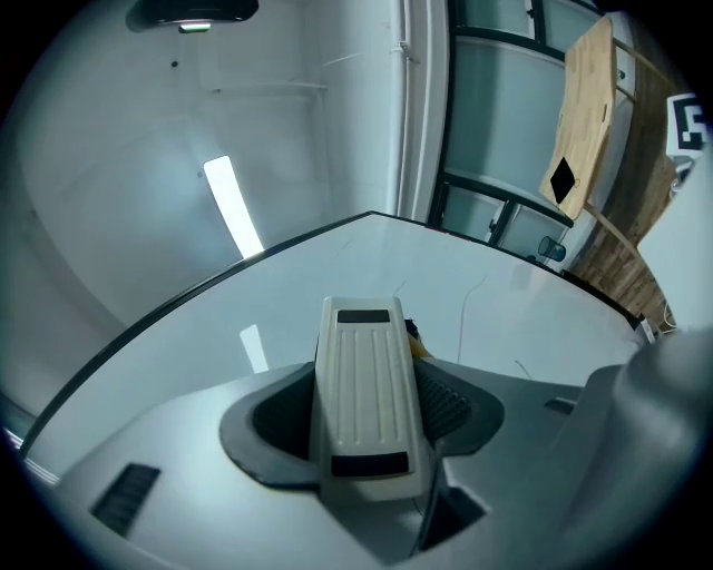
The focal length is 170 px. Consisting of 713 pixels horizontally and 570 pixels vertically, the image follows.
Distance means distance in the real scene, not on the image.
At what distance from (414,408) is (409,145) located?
5.790 feet

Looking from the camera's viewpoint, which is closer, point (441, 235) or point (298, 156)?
point (441, 235)

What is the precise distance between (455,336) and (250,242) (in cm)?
148.3

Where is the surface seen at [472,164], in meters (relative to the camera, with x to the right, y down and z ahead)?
(1.275, -1.332, 1.409)

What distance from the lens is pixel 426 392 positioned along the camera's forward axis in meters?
0.085

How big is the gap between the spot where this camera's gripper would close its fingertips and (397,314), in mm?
38

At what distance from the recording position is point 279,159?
1.490 meters

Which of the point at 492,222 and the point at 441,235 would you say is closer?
the point at 441,235

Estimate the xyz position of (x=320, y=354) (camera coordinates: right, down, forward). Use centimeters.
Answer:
(-2.3, 4.3, 9.7)

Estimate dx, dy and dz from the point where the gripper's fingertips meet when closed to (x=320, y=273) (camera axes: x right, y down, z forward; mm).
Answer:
(-55, -67, 99)

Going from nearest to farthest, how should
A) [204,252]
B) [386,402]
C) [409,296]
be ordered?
[386,402] → [409,296] → [204,252]

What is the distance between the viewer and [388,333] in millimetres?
105

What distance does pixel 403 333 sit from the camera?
0.106 m

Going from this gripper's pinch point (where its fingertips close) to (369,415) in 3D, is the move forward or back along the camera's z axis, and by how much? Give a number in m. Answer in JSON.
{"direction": "back", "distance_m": 0.033}

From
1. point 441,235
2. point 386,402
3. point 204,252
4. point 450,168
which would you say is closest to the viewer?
point 386,402

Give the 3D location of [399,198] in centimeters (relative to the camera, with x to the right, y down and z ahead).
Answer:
(40.7, -83.7, 151.5)

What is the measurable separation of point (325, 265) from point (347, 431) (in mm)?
188

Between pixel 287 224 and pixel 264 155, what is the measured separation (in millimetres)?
871

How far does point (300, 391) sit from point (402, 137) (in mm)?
1648

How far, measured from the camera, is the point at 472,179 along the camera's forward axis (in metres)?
1.519

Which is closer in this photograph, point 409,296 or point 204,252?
point 409,296

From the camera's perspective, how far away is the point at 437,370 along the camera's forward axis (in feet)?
0.275

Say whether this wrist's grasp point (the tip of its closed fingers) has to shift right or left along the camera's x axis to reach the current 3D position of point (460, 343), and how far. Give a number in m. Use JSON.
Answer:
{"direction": "right", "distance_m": 0.088}

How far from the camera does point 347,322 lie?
4.24 inches

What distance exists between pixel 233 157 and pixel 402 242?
1829 mm

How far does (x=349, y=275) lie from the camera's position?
0.692ft

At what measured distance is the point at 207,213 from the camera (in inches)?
44.69
